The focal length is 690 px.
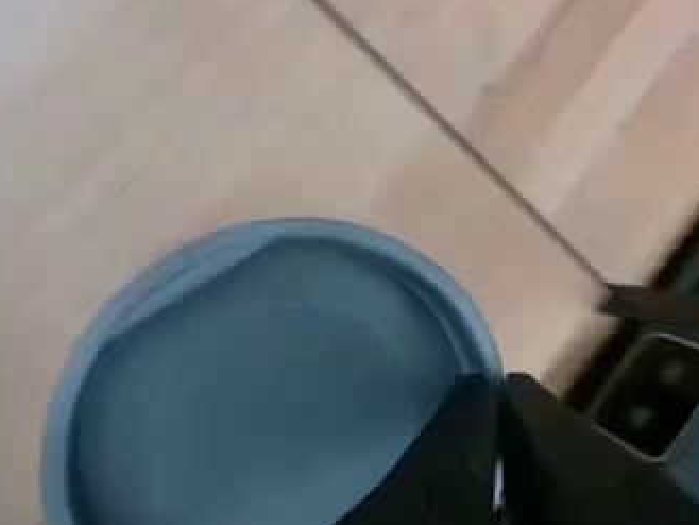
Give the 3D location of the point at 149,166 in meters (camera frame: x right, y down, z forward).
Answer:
(-0.048, -0.023, 0.173)

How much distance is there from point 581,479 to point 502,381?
1.36 inches

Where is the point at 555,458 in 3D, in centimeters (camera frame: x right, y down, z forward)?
(2.3, 2.2, 7.3)

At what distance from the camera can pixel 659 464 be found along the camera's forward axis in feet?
0.651

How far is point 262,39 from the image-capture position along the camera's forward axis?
177mm

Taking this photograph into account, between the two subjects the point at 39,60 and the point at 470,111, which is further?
the point at 470,111

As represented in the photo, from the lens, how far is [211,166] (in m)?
0.176

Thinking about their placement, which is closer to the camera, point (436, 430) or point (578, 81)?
point (436, 430)

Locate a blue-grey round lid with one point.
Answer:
(273, 392)

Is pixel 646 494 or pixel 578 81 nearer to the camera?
pixel 646 494

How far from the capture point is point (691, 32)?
25.2cm

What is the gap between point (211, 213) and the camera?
17.7 centimetres

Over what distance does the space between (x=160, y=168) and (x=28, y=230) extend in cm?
3.3

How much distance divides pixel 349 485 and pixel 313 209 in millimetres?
80

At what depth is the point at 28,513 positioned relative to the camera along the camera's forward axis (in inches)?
6.77

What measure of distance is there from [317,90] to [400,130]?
0.024 metres

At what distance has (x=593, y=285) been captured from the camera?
0.198 m

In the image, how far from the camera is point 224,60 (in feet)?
0.576
